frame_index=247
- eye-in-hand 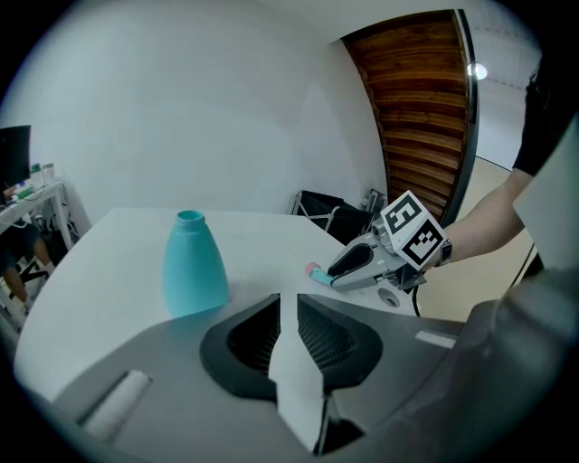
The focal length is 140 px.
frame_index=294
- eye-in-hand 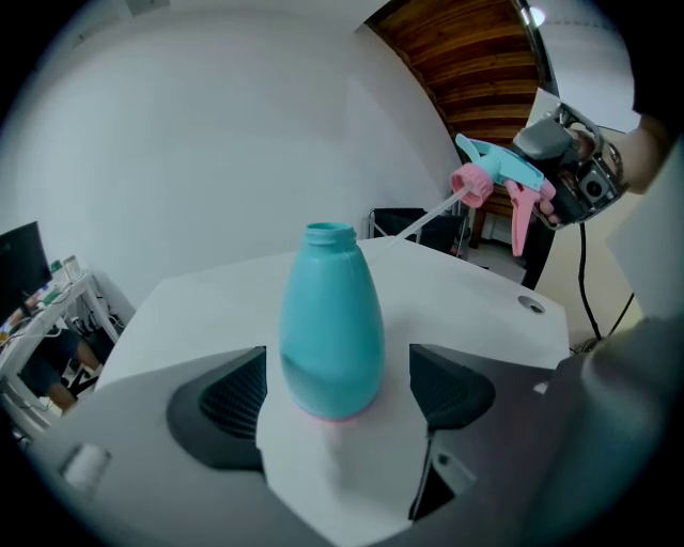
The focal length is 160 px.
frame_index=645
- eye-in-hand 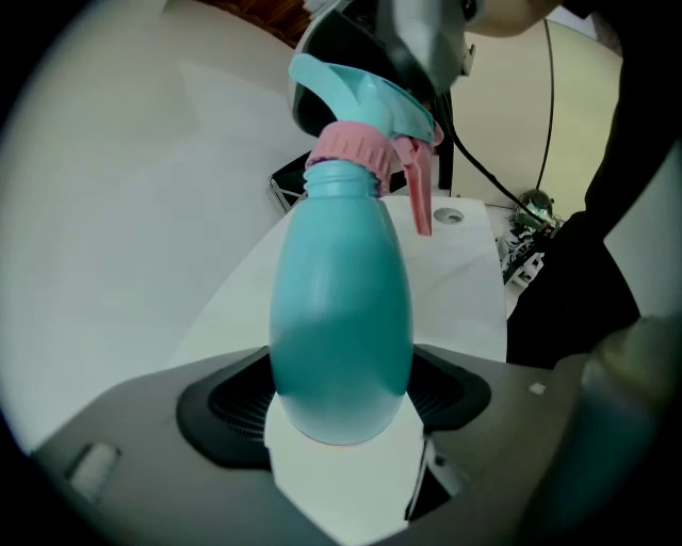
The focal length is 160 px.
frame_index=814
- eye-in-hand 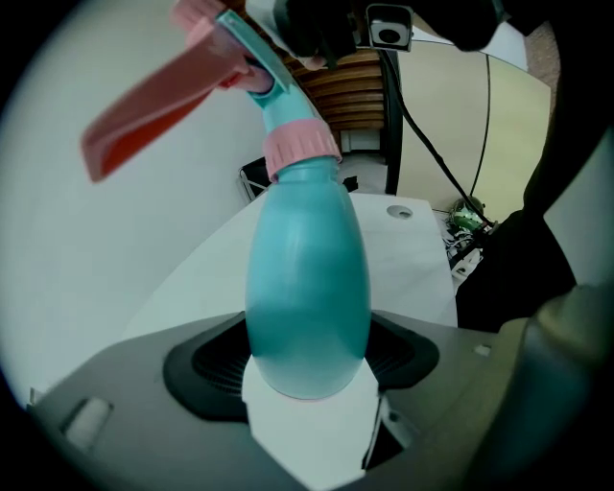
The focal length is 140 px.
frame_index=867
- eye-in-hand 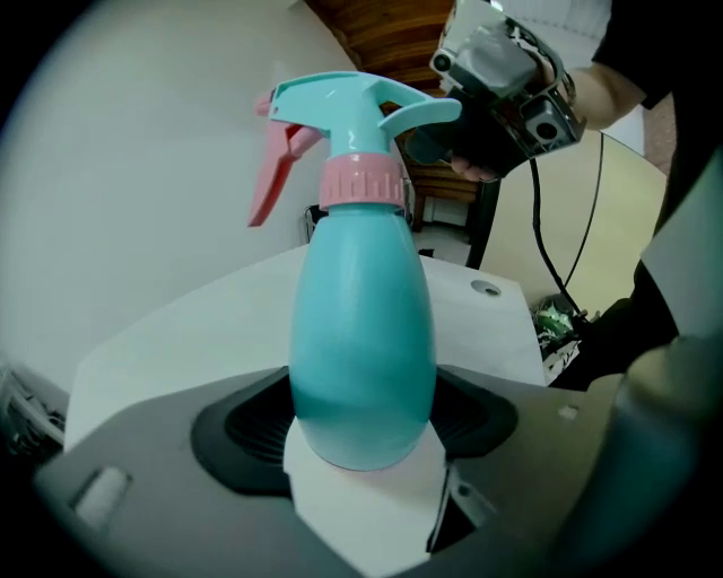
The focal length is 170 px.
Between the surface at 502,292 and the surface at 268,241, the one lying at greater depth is the surface at 268,241.
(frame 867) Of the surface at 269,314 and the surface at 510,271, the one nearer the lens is the surface at 269,314.
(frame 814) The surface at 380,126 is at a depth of 2251 millimeters.
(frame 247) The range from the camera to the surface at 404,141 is 1471 millimeters.
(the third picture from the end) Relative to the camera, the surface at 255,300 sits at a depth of 322 millimeters.
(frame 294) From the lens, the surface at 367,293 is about 77 millimeters away.
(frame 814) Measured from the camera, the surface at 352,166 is 2965 millimeters away.
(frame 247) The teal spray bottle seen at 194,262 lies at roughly 110 millimeters from the camera.
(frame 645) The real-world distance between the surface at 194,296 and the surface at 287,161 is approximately 1309 millimeters.
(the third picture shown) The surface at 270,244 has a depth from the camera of 458 millimeters.
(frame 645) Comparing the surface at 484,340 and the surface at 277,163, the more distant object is the surface at 277,163.
